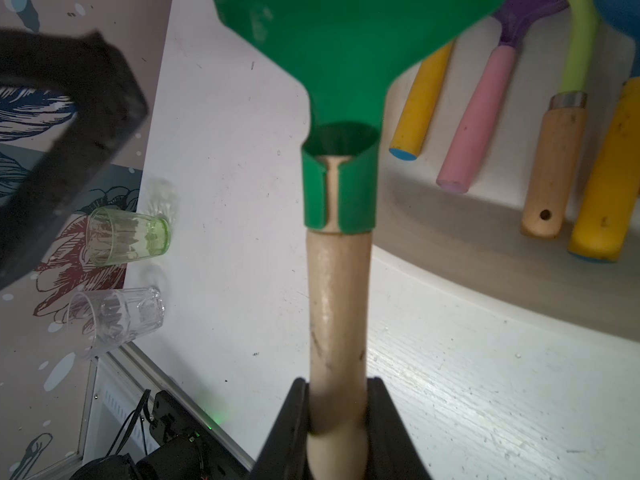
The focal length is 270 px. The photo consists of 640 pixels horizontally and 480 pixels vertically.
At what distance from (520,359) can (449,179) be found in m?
0.142

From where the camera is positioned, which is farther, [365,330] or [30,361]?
[30,361]

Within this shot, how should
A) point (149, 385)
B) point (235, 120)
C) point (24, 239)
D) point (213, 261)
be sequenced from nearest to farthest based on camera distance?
point (24, 239)
point (235, 120)
point (213, 261)
point (149, 385)

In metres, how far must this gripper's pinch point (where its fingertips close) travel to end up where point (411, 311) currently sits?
0.167

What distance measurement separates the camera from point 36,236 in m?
0.065

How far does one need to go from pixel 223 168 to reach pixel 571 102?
1.155 ft

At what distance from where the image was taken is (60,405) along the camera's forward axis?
0.532 meters

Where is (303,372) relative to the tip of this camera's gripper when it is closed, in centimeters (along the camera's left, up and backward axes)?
(2.4, -8.8, -20.7)

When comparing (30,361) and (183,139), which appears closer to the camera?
(183,139)

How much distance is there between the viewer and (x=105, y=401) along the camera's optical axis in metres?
0.518

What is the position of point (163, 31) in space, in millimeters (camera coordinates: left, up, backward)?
(262, 326, -464)

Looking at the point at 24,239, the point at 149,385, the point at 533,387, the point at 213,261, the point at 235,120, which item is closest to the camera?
the point at 24,239

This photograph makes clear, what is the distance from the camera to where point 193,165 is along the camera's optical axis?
397mm

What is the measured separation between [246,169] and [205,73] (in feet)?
0.504

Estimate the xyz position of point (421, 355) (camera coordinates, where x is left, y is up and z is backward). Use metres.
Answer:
(-0.091, -0.097, -0.239)

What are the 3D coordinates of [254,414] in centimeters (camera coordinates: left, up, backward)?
(8.0, -20.2, -34.0)

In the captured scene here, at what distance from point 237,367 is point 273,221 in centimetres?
18.3

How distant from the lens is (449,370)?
228 millimetres

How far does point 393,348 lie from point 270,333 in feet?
0.484

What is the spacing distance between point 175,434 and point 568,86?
0.554 meters

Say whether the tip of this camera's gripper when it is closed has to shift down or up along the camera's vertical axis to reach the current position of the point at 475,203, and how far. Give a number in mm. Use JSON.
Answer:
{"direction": "up", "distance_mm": 77}

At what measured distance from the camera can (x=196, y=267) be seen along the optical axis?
396 mm

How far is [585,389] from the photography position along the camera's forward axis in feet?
0.597

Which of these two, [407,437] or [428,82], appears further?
[428,82]

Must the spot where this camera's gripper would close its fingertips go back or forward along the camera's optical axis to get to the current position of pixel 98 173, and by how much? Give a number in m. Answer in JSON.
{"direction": "back", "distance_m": 0.034}

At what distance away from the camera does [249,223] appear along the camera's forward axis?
342mm

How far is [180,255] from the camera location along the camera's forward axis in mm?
414
